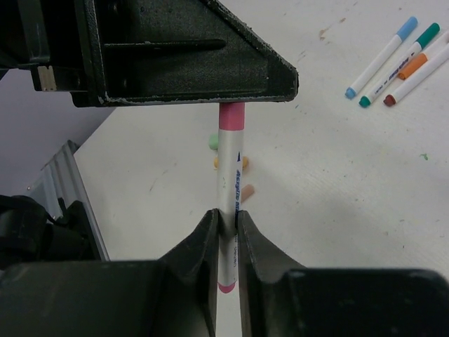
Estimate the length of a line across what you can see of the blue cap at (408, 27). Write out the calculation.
Actual span ≈ 2.9 cm
Endpoints: (399, 37), (416, 19)
Span in pixels = √((416 - 399)² + (37 - 19)²) = 25 px
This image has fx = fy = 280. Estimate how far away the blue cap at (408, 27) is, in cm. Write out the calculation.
Distance = focal length × actual span / span in pixels = 280 × 2.9 / 25 = 32.5 cm
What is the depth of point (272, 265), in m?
0.08
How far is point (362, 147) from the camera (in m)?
0.30
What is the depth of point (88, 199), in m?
0.51
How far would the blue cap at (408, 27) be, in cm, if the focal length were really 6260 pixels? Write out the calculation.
Distance = focal length × actual span / span in pixels = 6260 × 2.9 / 25 = 726.2 cm
